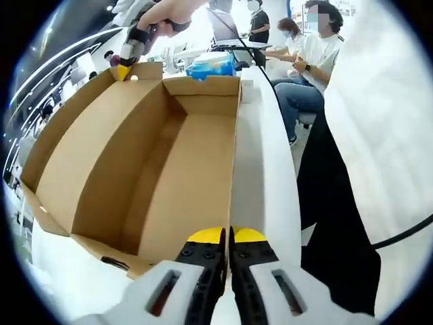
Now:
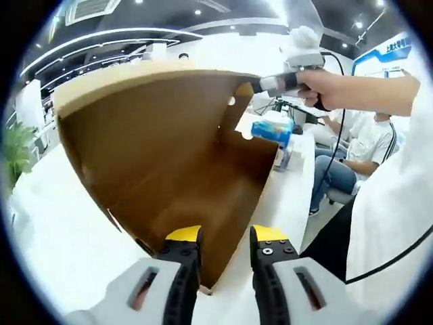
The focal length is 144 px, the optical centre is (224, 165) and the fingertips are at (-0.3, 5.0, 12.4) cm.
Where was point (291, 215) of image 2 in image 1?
[276, 152]
